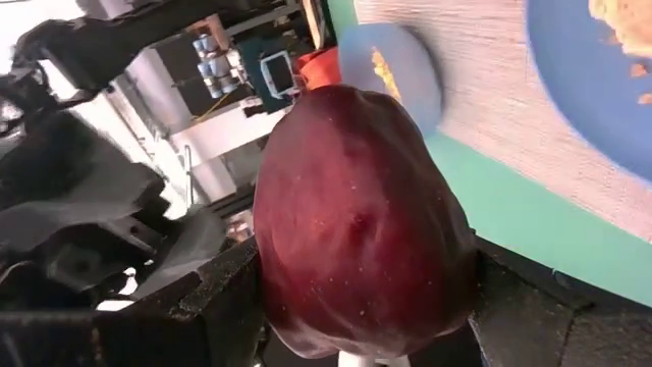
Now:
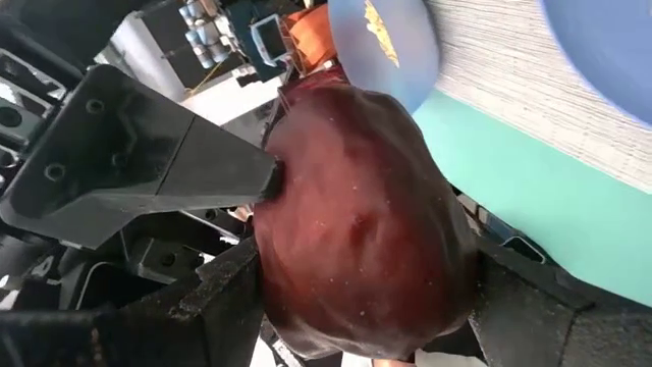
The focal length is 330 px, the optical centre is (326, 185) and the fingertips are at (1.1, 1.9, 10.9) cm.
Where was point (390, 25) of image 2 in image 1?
[395, 70]
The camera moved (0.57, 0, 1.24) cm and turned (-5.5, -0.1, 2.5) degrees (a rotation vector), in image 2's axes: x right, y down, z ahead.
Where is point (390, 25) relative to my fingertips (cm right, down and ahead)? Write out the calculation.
Same point in image 1: (395, 70)
Lens distortion: small
With the camera's turn undone = (395, 70) rotated by (5.5, 0.1, -2.5) degrees = (392, 30)
Disparity in y = 30 - 25 = 5 px, too small to triangulate
Depth ~ 30.3 cm
Right of the camera = (x - centre x) * depth / focal length = (390 - 326) * 30.3 / 330 = 5.9 cm
Down from the camera = (y - centre y) * depth / focal length = (25 - 185) * 30.3 / 330 = -14.7 cm
From the fingertips = (right, down, depth) - fingertips = (5.9, -14.7, 30.3) - (1.1, 1.9, 10.9) = (4.8, -16.6, 19.4) cm
Between the fingers? no
